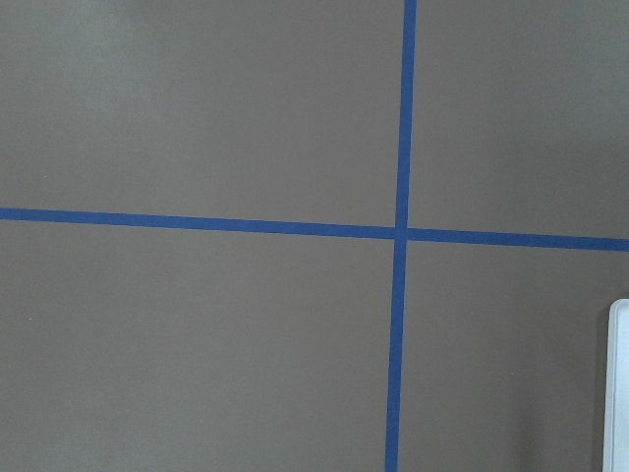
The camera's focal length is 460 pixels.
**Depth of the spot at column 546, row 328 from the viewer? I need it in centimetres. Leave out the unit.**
36.1

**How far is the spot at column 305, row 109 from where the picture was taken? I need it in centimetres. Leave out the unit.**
38.3

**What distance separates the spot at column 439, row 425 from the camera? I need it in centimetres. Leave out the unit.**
36.0

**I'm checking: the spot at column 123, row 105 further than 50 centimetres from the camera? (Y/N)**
N

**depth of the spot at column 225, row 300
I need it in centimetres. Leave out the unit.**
37.6

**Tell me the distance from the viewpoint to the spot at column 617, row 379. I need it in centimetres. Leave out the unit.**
35.2

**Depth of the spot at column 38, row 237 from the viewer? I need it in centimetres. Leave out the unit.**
38.8

